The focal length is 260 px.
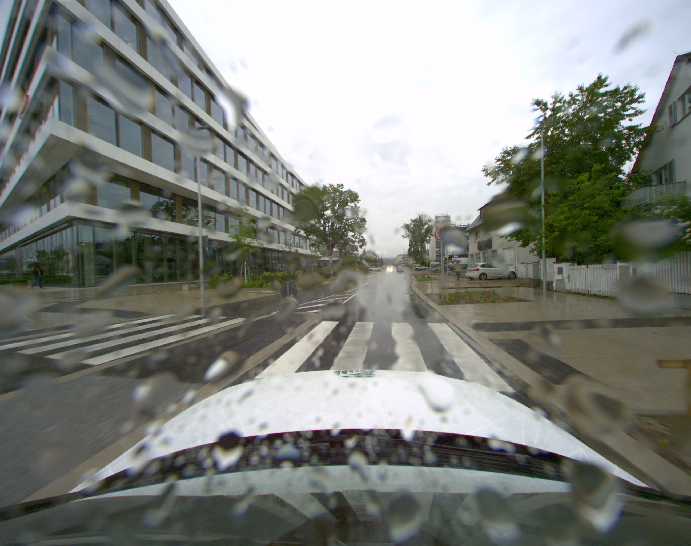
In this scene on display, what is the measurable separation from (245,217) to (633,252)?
21.4 meters

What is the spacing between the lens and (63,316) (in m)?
8.01

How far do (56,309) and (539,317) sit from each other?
15.7 meters

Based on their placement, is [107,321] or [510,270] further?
[510,270]

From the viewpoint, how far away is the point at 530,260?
78.1 feet

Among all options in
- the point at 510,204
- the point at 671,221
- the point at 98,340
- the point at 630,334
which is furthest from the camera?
the point at 510,204

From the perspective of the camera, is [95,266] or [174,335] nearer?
[174,335]

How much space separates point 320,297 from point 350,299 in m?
1.86

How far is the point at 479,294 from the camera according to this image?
12.4 metres

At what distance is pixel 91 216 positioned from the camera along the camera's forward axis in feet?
63.8

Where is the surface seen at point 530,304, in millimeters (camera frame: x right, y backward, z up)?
(6224, -8958, -1138)

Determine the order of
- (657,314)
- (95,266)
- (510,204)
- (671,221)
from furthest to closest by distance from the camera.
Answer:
1. (95,266)
2. (510,204)
3. (671,221)
4. (657,314)

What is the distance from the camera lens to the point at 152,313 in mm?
8834

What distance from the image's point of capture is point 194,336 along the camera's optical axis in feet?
19.0

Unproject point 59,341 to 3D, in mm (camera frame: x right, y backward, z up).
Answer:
(-6173, -5491, -1462)

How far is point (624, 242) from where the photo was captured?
856 cm

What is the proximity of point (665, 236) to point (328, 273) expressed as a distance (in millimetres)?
27730

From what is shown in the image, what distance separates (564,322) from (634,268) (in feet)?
16.5

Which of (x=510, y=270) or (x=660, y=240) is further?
(x=510, y=270)

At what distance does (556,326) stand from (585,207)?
10.6 meters

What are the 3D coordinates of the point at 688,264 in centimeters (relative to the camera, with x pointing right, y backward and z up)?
(923, -705, 20)

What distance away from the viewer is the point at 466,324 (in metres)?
6.72

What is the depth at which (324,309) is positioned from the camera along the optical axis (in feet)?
30.8
